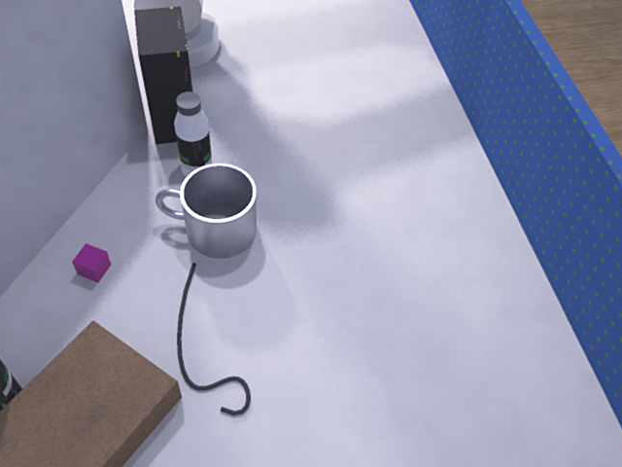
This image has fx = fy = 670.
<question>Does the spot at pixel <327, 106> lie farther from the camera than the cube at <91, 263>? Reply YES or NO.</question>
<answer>YES</answer>
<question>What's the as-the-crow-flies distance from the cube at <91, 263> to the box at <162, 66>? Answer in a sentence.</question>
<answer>The cube at <91, 263> and the box at <162, 66> sit about 26cm from each other.</answer>
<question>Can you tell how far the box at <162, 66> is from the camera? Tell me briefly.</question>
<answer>The box at <162, 66> appears at a camera distance of 86cm.</answer>
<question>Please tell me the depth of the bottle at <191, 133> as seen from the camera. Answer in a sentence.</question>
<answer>In this image, the depth of the bottle at <191, 133> is roughly 86cm.</answer>
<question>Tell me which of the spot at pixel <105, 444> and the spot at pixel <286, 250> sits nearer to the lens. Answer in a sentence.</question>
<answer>Between the spot at pixel <105, 444> and the spot at pixel <286, 250>, the one more in the foreground is the spot at pixel <105, 444>.</answer>
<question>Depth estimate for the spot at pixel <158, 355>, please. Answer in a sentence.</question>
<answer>The distance from the camera to the spot at pixel <158, 355> is 78cm.</answer>
